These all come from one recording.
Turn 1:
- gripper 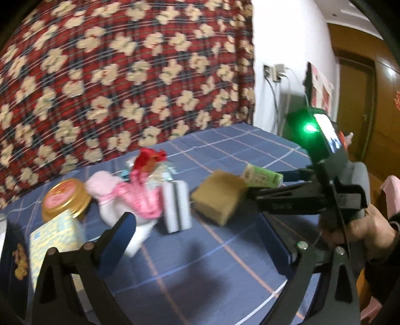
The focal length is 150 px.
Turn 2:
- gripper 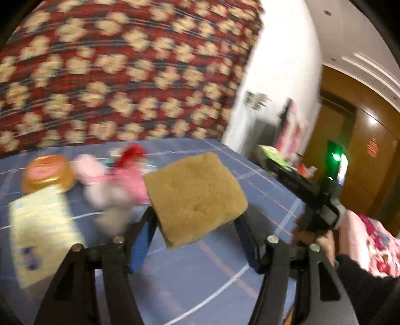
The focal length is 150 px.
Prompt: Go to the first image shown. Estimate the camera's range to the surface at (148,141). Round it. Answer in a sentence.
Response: The surface at (148,141) sits about 47 cm away.

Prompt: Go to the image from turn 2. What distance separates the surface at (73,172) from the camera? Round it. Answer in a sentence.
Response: It's 21 cm away.

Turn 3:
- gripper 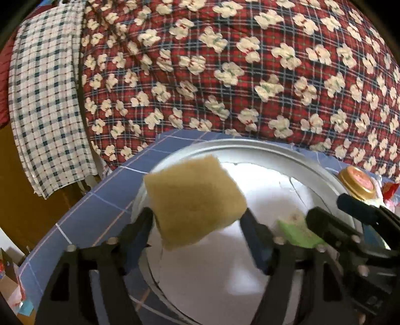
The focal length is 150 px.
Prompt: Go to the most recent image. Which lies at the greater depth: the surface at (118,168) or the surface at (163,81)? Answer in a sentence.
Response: The more distant is the surface at (163,81).

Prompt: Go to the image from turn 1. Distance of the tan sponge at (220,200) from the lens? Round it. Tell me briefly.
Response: Depth: 19 cm.

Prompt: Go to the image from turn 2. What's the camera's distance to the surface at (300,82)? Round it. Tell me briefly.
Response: Approximately 117 cm.

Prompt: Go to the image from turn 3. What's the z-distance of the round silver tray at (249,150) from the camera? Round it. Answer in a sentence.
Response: The depth is 26 cm.

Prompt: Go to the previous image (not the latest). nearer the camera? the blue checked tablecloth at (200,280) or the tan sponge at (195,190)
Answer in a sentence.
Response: That would be the tan sponge.

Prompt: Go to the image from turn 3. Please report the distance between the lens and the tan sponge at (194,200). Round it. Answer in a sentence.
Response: It's 10 cm away.

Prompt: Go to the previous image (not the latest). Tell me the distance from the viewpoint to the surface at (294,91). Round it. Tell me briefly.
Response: Somewhere near 116 cm.

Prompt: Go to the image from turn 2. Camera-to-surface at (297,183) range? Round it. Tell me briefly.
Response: Close to 18 cm.

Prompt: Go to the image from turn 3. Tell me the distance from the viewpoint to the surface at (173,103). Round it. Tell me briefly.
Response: About 46 cm from the camera.

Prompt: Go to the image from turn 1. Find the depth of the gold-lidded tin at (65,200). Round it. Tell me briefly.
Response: Close to 18 cm.

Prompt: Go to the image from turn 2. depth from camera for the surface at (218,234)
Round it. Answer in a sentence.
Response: It's 24 cm away.

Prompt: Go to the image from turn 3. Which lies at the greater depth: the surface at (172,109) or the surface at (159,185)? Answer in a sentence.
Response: The surface at (172,109) lies farther out.

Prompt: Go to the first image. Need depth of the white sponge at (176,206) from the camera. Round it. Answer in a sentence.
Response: The white sponge at (176,206) sits about 17 cm away.

